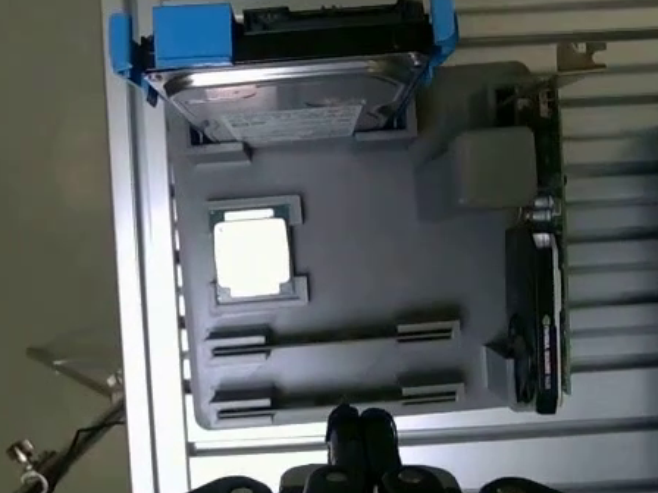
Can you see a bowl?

No

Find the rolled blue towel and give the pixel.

I can't find the rolled blue towel in this picture.

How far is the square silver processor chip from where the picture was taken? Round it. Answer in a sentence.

The camera is 0.33 m from the square silver processor chip.

